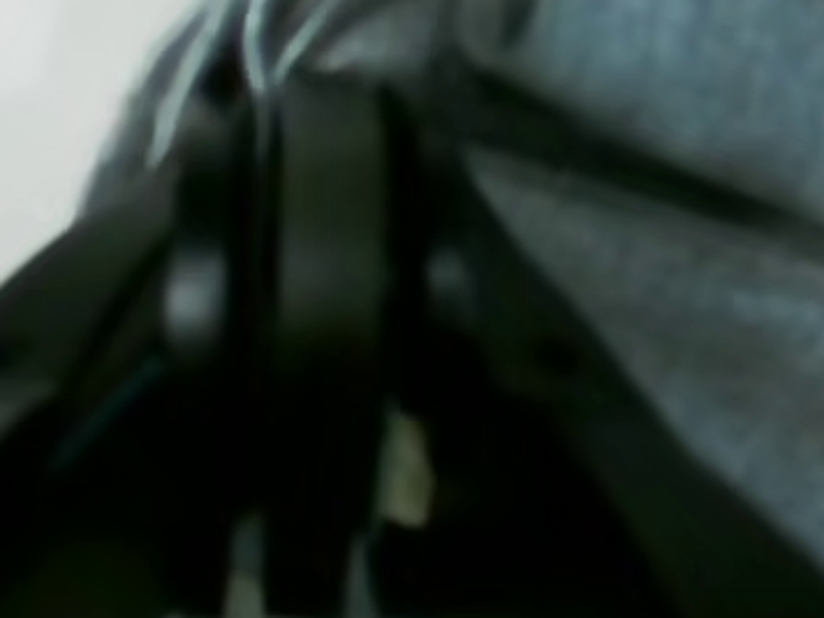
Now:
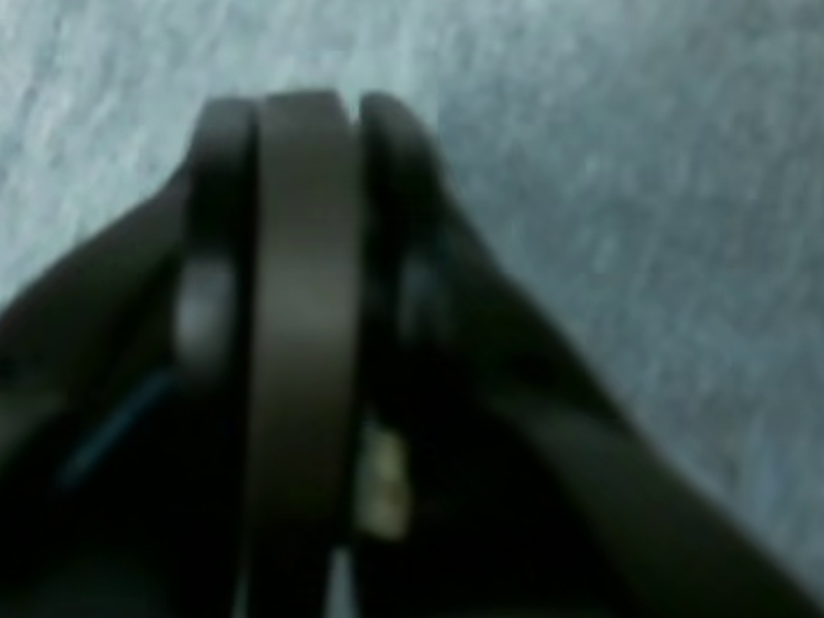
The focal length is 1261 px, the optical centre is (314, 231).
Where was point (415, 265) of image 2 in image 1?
on the gripper
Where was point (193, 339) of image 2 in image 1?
on the gripper
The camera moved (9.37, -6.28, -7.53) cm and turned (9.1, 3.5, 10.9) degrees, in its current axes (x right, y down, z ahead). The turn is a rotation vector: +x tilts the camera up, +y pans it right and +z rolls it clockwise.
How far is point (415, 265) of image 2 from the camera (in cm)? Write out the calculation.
Match in image 1: it moves with the camera, so can't triangulate
Depth by eye ≈ 9.8 cm
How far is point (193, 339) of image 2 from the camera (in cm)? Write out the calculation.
Match in image 1: it moves with the camera, so can't triangulate
Depth by eye ≈ 9.3 cm
